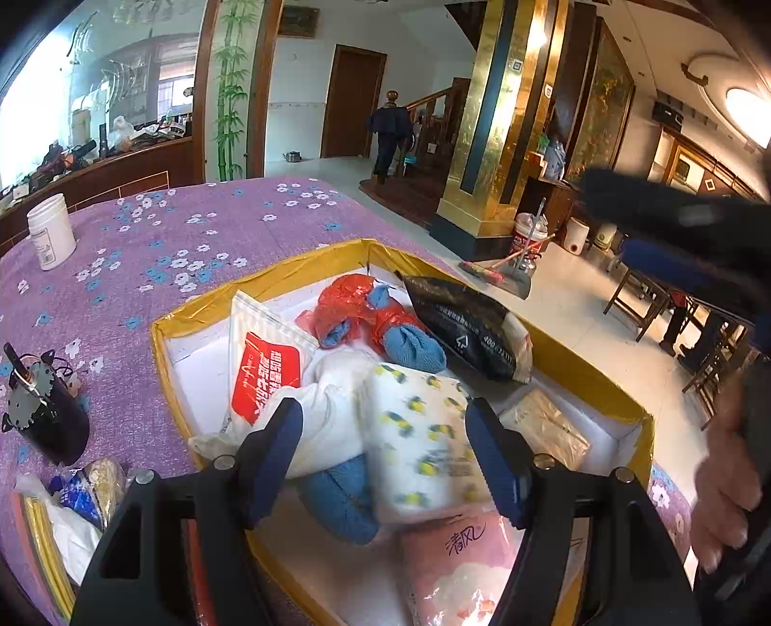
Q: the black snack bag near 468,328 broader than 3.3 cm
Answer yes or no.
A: Yes
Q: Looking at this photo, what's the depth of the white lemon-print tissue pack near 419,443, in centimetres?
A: 11.7
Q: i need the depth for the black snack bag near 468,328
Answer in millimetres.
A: 203
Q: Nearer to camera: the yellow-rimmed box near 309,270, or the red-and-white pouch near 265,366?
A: red-and-white pouch
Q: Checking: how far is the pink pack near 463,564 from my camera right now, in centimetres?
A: 9.9
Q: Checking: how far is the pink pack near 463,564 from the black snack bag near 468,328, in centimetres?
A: 15.1
